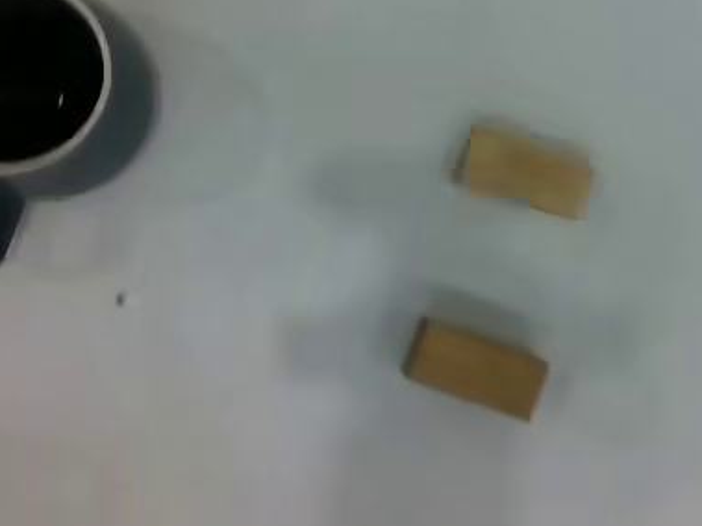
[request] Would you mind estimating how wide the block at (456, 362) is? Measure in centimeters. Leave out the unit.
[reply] 2.8
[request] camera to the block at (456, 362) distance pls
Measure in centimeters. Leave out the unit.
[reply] 50.9
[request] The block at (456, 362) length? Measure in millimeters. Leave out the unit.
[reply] 62
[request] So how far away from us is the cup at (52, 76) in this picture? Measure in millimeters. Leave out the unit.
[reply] 480
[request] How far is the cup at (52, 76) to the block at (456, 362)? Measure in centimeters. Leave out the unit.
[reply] 21.4
